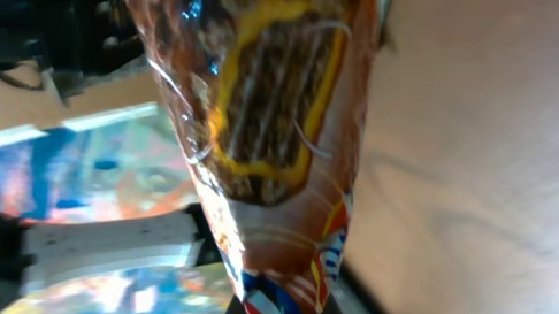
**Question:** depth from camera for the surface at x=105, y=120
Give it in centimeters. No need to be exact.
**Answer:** about 97 cm

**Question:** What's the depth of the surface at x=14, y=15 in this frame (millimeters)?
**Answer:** about 235 mm

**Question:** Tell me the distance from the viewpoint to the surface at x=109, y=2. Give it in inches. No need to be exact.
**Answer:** about 9 in

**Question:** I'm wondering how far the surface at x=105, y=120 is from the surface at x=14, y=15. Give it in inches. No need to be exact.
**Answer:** about 31 in

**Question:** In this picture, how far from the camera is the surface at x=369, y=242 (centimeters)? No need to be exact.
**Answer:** about 42 cm

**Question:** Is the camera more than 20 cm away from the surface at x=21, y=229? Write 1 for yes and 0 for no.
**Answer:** 1

